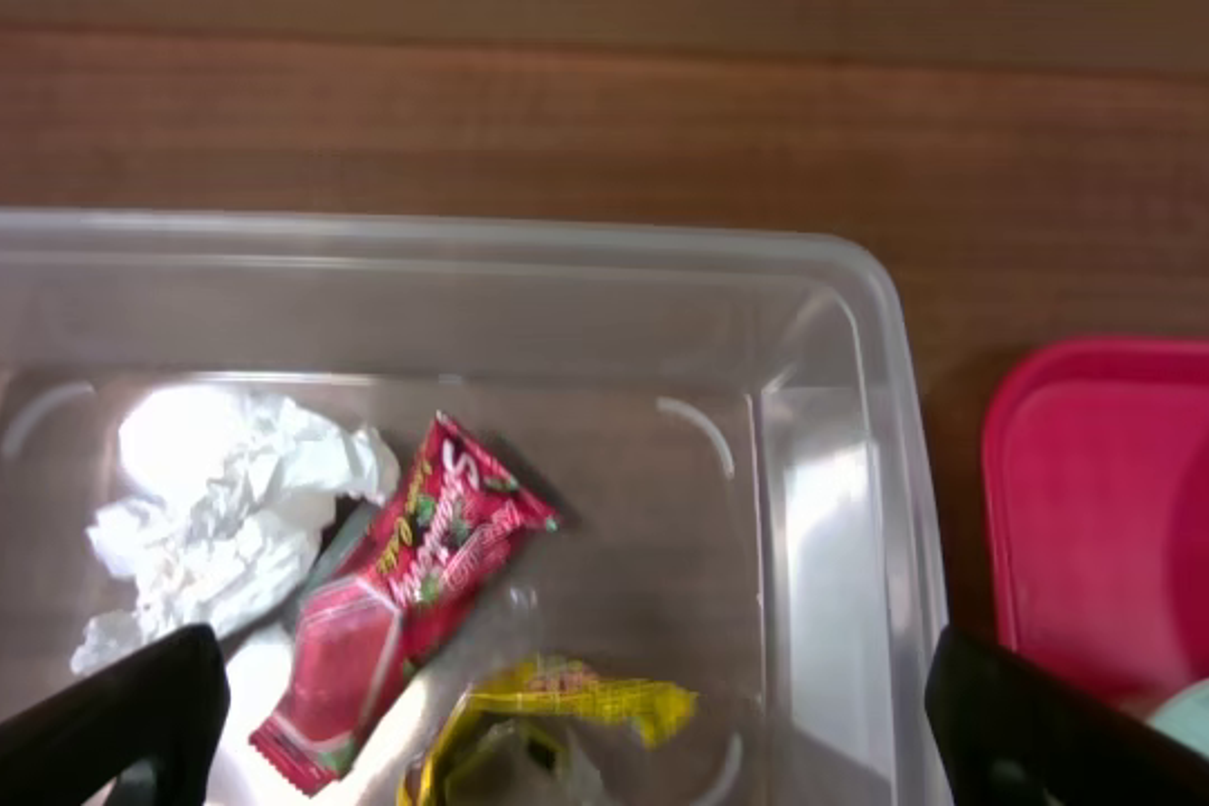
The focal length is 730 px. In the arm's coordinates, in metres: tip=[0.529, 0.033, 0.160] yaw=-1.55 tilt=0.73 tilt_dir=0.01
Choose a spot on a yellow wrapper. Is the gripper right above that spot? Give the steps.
Yellow wrapper: pixel (549, 686)
Where the gripper would land: (576, 629)
Offset right in the image ≈ -0.007 m
Offset up in the image ≈ -0.014 m
Image right, in the arm's axes = (cos(yaw), sin(yaw)) = (cos(-1.55), sin(-1.55)) = (0.021, -1.000)
Image up, in the arm's axes = (-sin(yaw), cos(yaw)) = (1.000, 0.021)
Move = offset right × image right + offset up × image up = -0.007 × (0.021, -1.000) + (-0.014) × (1.000, 0.021) = (-0.014, 0.007) m
Goal = tip + move = (0.529, 0.033) + (-0.014, 0.007) = (0.515, 0.040) m
Distance to move = √((-0.014)² + 0.007²) = 0.016 m
Lined up (within 0.02 m)? 0.016 < 0.02, so yes
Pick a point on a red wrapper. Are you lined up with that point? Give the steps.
Red wrapper: pixel (381, 616)
Where the gripper would land: (576, 629)
Offset right in the image ≈ -0.061 m
Offset up in the image ≈ 0.004 m
Image right, in the arm's axes = (cos(yaw), sin(yaw)) = (cos(-1.55), sin(-1.55)) = (0.021, -1.000)
Image up, in the arm's axes = (-sin(yaw), cos(yaw)) = (1.000, 0.021)
Move = offset right × image right + offset up × image up = -0.061 × (0.021, -1.000) + 0.004 × (1.000, 0.021) = (0.003, 0.061) m
Goal = tip + move = (0.529, 0.033) + (0.003, 0.061) = (0.532, 0.094) m
Distance to move = √(0.003² + 0.061²) = 0.061 m
Lined up (within 0.02 m)? 0.061 ≥ 0.02, so no
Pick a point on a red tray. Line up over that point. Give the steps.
Red tray: pixel (1142, 428)
Where the gripper would land: (576, 629)
Offset right in the image ≈ 0.215 m
Offset up in the image ≈ 0.075 m
Image right, in the arm's axes = (cos(yaw), sin(yaw)) = (cos(-1.55), sin(-1.55)) = (0.021, -1.000)
Image up, in the arm's axes = (-sin(yaw), cos(yaw)) = (1.000, 0.021)
Move = offset right × image right + offset up × image up = 0.215 × (0.021, -1.000) + 0.075 × (1.000, 0.021) = (0.080, -0.213) m
Goal = tip + move = (0.529, 0.033) + (0.080, -0.213) = (0.609, -0.180) m
Distance to move = √(0.080² + (-0.213)²) = 0.228 m
Lined up before moving (within 0.02 m)? 0.228 ≥ 0.02, so no
